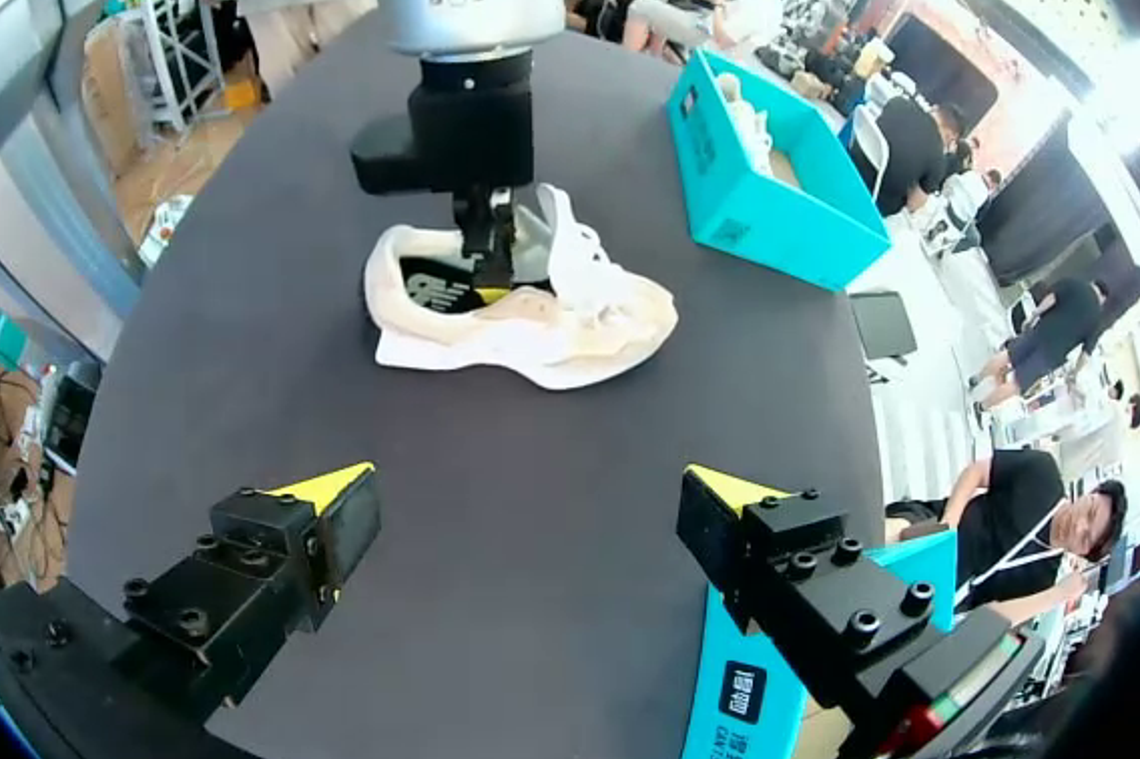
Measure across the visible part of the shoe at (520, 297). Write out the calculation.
Real span ~ 21.1 cm
Opposite edges: (380, 337), (622, 268)
Span in pixels = sqrt((622 - 380)**2 + (337 - 268)**2) = 252 px
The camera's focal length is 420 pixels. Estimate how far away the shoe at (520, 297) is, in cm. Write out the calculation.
Distance = focal length * real span / span in pixels = 420 * 21.1 / 252 = 35.2 cm
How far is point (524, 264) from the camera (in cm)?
32.8
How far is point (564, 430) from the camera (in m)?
0.369
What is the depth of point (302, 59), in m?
0.849
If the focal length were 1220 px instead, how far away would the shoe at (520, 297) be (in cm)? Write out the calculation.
Distance = focal length * real span / span in pixels = 1220 * 21.1 / 252 = 102.2 cm
